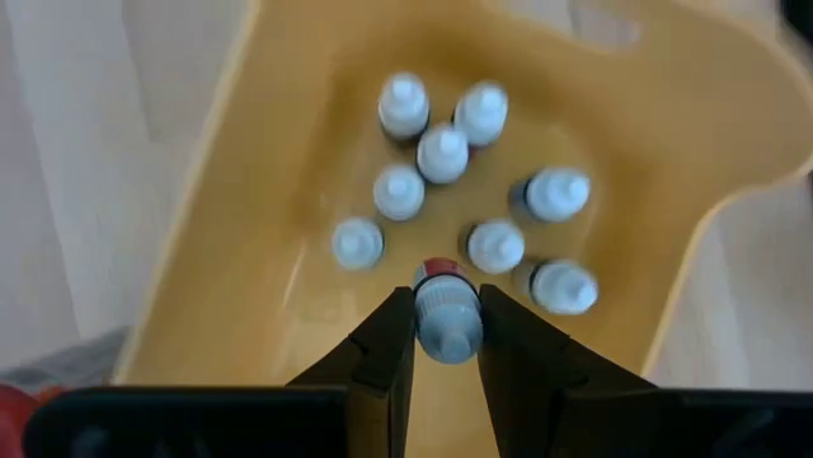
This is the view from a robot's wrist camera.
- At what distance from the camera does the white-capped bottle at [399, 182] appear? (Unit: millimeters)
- approximately 137 mm
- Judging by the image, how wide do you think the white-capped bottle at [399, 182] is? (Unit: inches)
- approximately 0.7 in
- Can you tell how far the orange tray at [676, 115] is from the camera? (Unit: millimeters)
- approximately 127 mm
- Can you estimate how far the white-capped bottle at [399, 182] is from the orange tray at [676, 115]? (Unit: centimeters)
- approximately 9.0 cm
